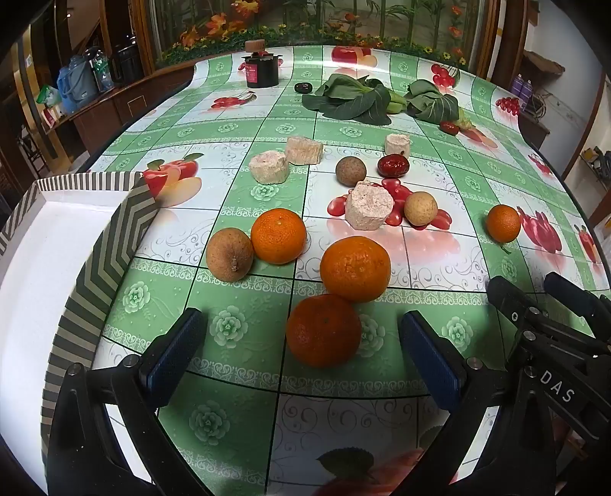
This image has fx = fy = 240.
Query: i need the depth for the spot at pixel (324, 190)
Result: Approximately 0.167 metres
Query: Looking at this photo, is the spot at pixel (144, 102) farther from the camera than the spot at pixel (285, 163)? Reply YES or NO.
Result: YES
Query: Along the viewing direction, how far away is the spot at pixel (216, 443)?
Result: Approximately 0.074 metres
Query: State how much farther from the camera the spot at pixel (428, 213) is than the spot at pixel (217, 321).
Result: Approximately 0.022 metres
Query: In this picture, how far from the camera is the spot at pixel (416, 195)?
Result: Approximately 0.137 metres
Query: how far is the spot at pixel (144, 102) from the spot at pixel (285, 163) in real life
Result: Approximately 1.351 metres
Query: Distance between the spot at pixel (428, 213) and the spot at pixel (217, 321) please
Result: Approximately 0.140 metres
